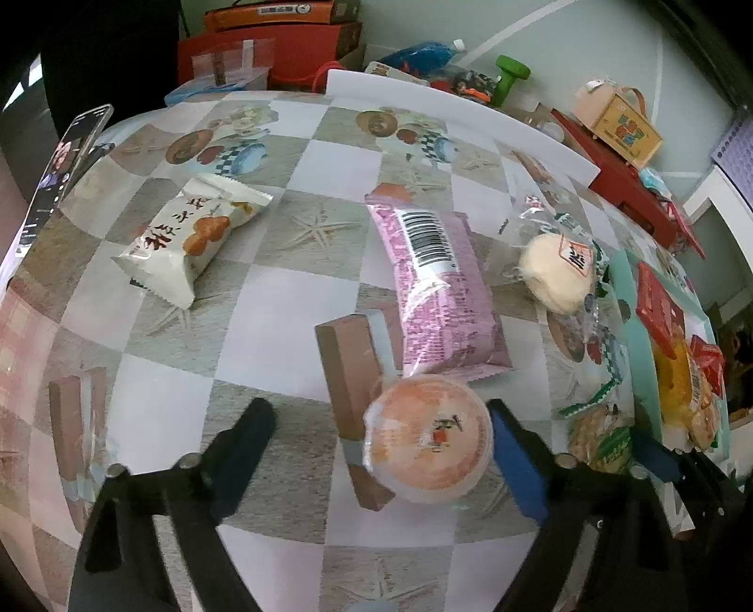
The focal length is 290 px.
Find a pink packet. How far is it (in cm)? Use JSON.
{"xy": [436, 287], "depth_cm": 12.4}
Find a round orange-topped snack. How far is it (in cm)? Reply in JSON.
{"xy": [428, 438], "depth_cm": 9.0}
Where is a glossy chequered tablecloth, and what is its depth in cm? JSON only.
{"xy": [301, 292], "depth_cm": 14.7}
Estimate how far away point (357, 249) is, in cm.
16.6
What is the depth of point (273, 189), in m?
0.174
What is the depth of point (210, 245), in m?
0.133
